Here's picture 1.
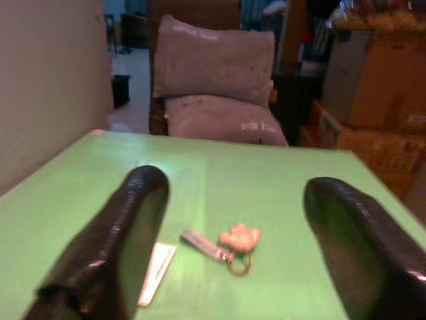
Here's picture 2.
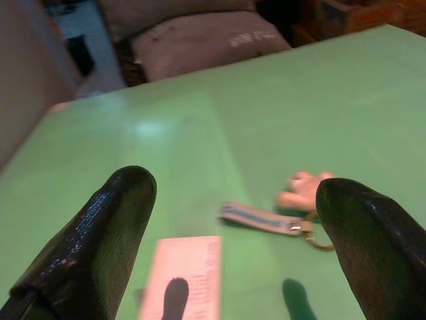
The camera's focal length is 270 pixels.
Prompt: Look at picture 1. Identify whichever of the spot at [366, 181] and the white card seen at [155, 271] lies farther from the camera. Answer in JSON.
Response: {"result": "spot at [366, 181]"}

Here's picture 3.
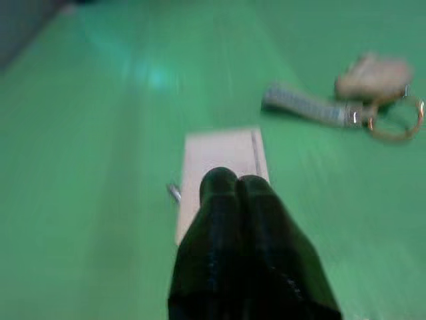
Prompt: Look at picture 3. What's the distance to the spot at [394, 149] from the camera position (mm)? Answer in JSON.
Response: {"result_mm": 170}

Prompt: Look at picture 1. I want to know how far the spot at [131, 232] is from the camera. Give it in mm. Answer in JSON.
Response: {"result_mm": 66}

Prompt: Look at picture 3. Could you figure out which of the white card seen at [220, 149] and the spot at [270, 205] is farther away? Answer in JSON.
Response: {"result": "white card seen at [220, 149]"}

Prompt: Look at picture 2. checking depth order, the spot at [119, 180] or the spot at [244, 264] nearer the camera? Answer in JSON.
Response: {"result": "spot at [119, 180]"}

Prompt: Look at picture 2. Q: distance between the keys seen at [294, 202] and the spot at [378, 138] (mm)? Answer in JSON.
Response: {"result_mm": 137}

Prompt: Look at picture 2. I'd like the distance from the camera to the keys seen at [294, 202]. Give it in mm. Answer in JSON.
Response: {"result_mm": 215}

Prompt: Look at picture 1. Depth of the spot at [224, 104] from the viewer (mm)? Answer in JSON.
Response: {"result_mm": 921}

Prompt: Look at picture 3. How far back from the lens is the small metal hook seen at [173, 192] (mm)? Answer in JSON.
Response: {"result_mm": 175}

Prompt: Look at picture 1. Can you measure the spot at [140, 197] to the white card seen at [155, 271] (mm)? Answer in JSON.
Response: {"result_mm": 254}

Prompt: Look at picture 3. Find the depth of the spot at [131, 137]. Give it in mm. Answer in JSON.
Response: {"result_mm": 215}

